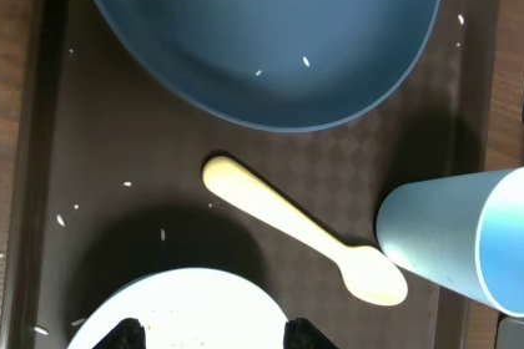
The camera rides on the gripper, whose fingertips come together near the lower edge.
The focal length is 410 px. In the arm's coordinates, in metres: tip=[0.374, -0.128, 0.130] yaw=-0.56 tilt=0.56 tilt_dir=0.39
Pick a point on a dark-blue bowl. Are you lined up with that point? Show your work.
Dark-blue bowl: pixel (285, 47)
Going straight down, the gripper lands at: (125, 254)
Offset right in the image: about 0.094 m
Offset up in the image: about 0.123 m
Image right, in the arm's axes = (cos(yaw), sin(yaw)) = (cos(-0.56), sin(-0.56)) = (0.847, -0.531)
Image up, in the arm's axes = (-sin(yaw), cos(yaw)) = (0.531, 0.847)
Move = offset right * image right + offset up * image up = 0.094 * (0.847, -0.531) + 0.123 * (0.531, 0.847) = (0.145, 0.054) m
Target = tip + move = (0.374, -0.128) + (0.145, 0.054) = (0.519, -0.074) m
Distance to move = sqrt(0.145^2 + 0.054^2) = 0.155 m
Lined up (within 0.02 m)? 0.155 >= 0.02, so no
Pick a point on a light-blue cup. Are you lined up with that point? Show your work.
Light-blue cup: pixel (478, 231)
Going straight down, the gripper lands at: (125, 254)
Offset right in the image: about 0.153 m
Offset up in the image: about 0.017 m
Image right, in the arm's axes = (cos(yaw), sin(yaw)) = (cos(-0.56), sin(-0.56)) = (0.847, -0.531)
Image up, in the arm's axes = (-sin(yaw), cos(yaw)) = (0.531, 0.847)
Move = offset right * image right + offset up * image up = 0.153 * (0.847, -0.531) + 0.017 * (0.531, 0.847) = (0.139, -0.067) m
Target = tip + move = (0.374, -0.128) + (0.139, -0.067) = (0.513, -0.195) m
Distance to move = sqrt(0.139^2 + (-0.067)^2) = 0.154 m
Lined up (within 0.02 m)? 0.154 >= 0.02, so no
